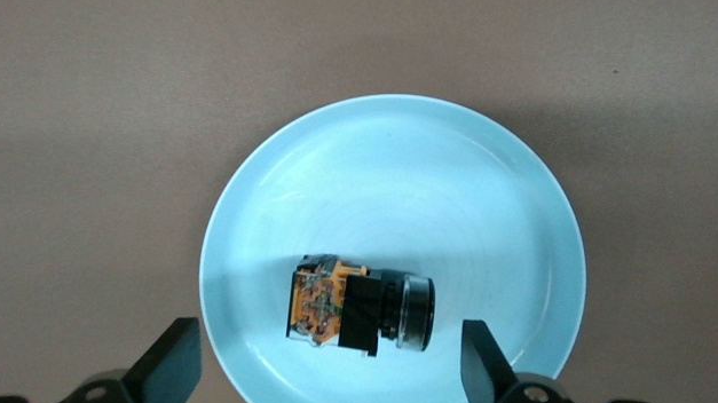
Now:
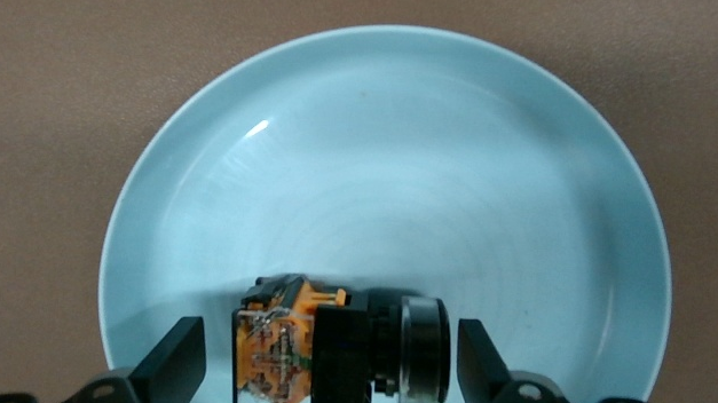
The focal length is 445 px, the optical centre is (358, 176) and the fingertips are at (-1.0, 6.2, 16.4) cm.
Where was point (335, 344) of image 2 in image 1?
[359, 299]
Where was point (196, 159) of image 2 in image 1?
[272, 170]
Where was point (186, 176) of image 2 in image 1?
[263, 181]
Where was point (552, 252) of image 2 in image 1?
[509, 249]
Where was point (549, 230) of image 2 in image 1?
[507, 234]
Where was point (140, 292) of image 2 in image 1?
[225, 259]
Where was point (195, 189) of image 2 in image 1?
[268, 190]
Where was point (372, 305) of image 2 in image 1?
[384, 278]
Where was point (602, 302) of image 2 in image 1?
[543, 286]
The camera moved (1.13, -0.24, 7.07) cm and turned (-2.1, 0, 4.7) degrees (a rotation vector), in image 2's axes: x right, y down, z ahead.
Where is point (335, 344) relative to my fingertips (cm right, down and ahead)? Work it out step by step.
In image 1: (359, 299)
Lens distortion: small
Corrected for the turn = (359, 299) rotated by (2.1, 0, -4.7) degrees = (368, 281)
Parallax in y = 281 − 344 = -63 px
Pixels from centre = 281 − 176 = 105 px
Depth = (focal length × move down − pixels from centre × move ahead) / parallax = (445 × (-0.24) − 105 × 7.07) / (-63) = (-106.8 − 742.35) / (-63) = -849.15 / (-63) = 13.5 cm
Right of the camera = (x − centre x) × depth / focal length = (335 − 358) × 13.5 / 445 = -0.7 cm
Down from the camera = (y − centre y) × depth / focal length = (344 − 176) × 13.5 / 445 = 5.1 cm
Offset = (right, down, depth) − fingertips = (-0.7, 5.1, 13.5) − (-1.0, 6.2, 16.4) = (0.3, -1.1, -2.9) cm
Would the fingertips close on that exact spot? maybe
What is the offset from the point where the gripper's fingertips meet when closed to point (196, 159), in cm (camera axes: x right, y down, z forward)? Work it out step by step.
In image 1: (272, 170)
Lens distortion: small
Corrected for the turn = (272, 170) rotated by (2.1, 0, -4.7) degrees = (271, 161)
Parallax in x = 271 − 196 = 75 px
Pixels from centre = 271 − 358 = -87 px
Depth = (focal length × move right − pixels from centre × move ahead) / parallax = (445 × 1.13 − (-87) × 7.07) / 75 = (502.85 − (-615.09)) / 75 = 1117.94 / 75 = 14.9 cm
Right of the camera = (x − centre x) × depth / focal length = (196 − 358) × 14.9 / 445 = -5.4 cm
Down from the camera = (y − centre y) × depth / focal length = (159 − 176) × 14.9 / 445 = -0.6 cm
Offset = (right, down, depth) − fingertips = (-5.4, -0.6, 14.9) − (-1.0, 6.2, 16.4) = (-4.4, -6.8, -1.5) cm
Would the fingertips close on that exact spot? no
